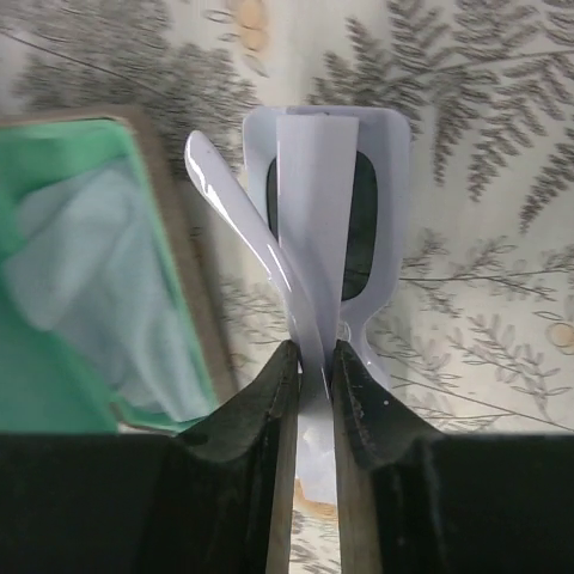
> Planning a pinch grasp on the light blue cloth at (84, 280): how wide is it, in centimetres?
Edge to edge, the light blue cloth at (84, 280) spans 5.5 centimetres.
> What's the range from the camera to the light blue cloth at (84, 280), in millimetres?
From the lens, the light blue cloth at (84, 280) is about 194 millimetres away.
